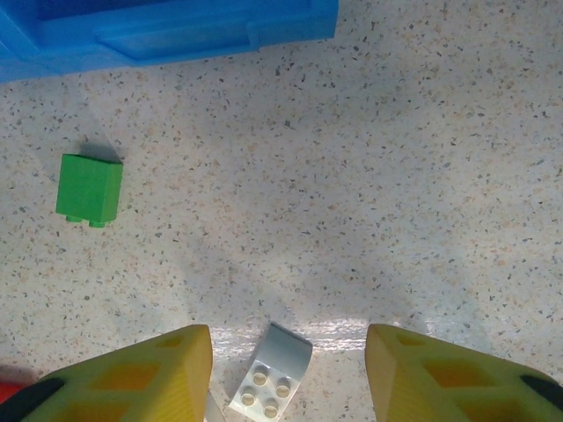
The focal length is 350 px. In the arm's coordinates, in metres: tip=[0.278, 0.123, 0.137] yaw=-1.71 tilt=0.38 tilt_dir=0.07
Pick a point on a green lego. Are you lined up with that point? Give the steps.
Green lego: at (91, 180)
Where the gripper would land: (303, 251)
Gap right in the image ≈ -0.130 m
Gap up in the image ≈ 0.045 m
Image right, in the arm's axes = (cos(yaw), sin(yaw)) = (cos(-1.71), sin(-1.71)) = (-0.139, -0.990)
Image up, in the arm's axes = (-sin(yaw), cos(yaw)) = (0.990, -0.139)
Move = gap right · image right + gap up · image up = -0.130 · (-0.139, -0.990) + 0.045 · (0.990, -0.139) = (0.063, 0.122) m
Goal = tip + move = (0.278, 0.123) + (0.063, 0.122) = (0.341, 0.245) m
Distance to move = √(0.063² + 0.122²) = 0.137 m
Lined up (within 0.02 m)? 0.137 ≥ 0.02, so no
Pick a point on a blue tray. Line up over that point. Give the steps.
Blue tray: at (49, 37)
Where the gripper would land: (303, 251)
Gap right in the image ≈ -0.117 m
Gap up in the image ≈ 0.113 m
Image right, in the arm's axes = (cos(yaw), sin(yaw)) = (cos(-1.71), sin(-1.71)) = (-0.139, -0.990)
Image up, in the arm's axes = (-sin(yaw), cos(yaw)) = (0.990, -0.139)
Move = gap right · image right + gap up · image up = -0.117 · (-0.139, -0.990) + 0.113 · (0.990, -0.139) = (0.128, 0.100) m
Goal = tip + move = (0.278, 0.123) + (0.128, 0.100) = (0.406, 0.223) m
Distance to move = √(0.128² + 0.100²) = 0.162 m
Lined up already (within 0.02 m)? 0.162 ≥ 0.02, so no
